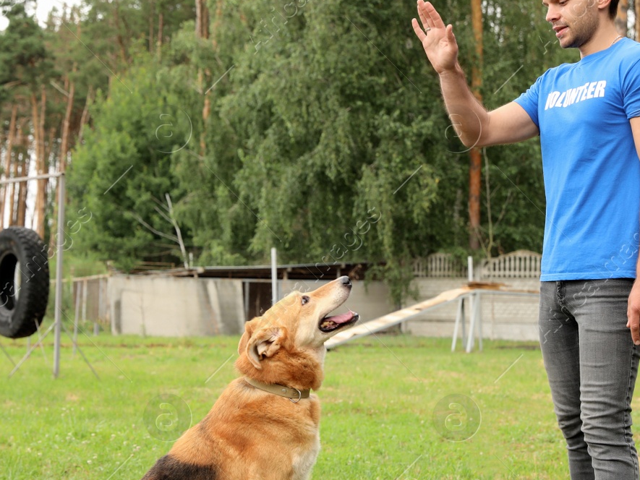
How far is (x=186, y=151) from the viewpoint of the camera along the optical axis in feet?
91.0

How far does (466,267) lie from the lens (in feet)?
75.3

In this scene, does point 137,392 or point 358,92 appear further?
point 358,92

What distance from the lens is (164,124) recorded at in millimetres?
28944

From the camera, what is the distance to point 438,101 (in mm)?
22273

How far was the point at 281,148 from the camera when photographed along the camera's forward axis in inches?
892

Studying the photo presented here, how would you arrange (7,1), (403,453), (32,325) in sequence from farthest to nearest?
(7,1) > (32,325) > (403,453)

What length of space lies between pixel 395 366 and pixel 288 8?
38.1 ft

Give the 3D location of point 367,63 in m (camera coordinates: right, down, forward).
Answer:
(1.26, -4.68, 21.59)

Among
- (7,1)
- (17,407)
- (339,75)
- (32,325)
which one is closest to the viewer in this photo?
(17,407)

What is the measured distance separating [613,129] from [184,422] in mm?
5807

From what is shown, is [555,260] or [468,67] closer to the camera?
[555,260]

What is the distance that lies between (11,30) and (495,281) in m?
25.0

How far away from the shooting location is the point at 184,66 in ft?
93.2

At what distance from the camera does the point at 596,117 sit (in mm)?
3053

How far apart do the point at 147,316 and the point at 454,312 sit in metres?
8.80

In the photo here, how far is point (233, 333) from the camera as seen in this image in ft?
72.6

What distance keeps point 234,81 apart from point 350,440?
58.4 feet

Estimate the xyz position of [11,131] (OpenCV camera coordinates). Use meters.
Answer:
(-15.37, -5.38, 40.27)

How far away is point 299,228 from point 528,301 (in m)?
6.65

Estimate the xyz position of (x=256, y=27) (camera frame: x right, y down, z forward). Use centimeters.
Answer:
(-186, -621, 2378)

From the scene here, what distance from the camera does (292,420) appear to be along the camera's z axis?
127 inches

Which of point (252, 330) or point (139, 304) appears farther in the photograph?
point (139, 304)
